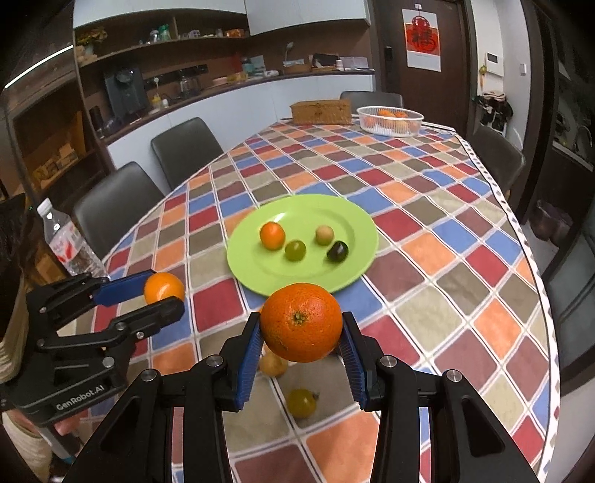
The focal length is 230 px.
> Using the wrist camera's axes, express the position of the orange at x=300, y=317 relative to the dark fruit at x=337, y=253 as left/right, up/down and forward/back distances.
left 4.7 cm; down 3.0 cm; back 19.3 cm
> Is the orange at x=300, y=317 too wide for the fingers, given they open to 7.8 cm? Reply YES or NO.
NO
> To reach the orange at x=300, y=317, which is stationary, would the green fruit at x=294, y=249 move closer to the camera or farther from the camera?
closer
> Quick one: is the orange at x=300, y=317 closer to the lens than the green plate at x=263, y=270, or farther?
closer
